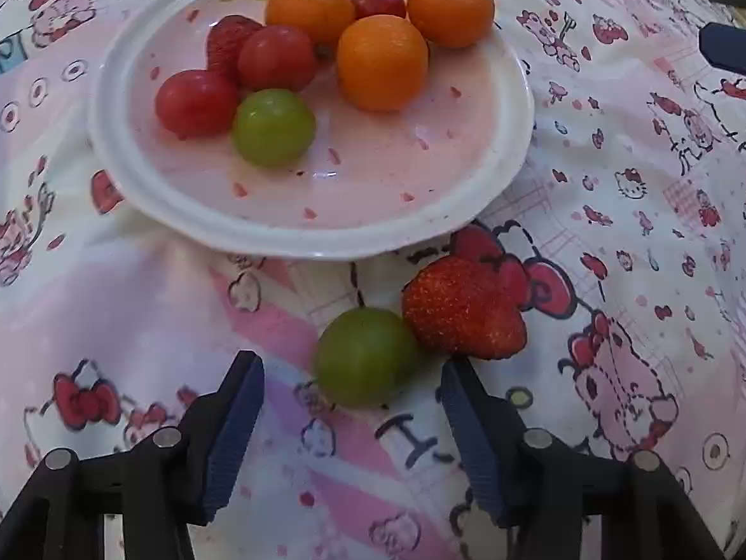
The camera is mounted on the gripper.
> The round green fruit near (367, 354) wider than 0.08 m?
no
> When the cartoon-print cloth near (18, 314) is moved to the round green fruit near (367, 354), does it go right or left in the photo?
right
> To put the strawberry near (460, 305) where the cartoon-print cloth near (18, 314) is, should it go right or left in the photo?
left
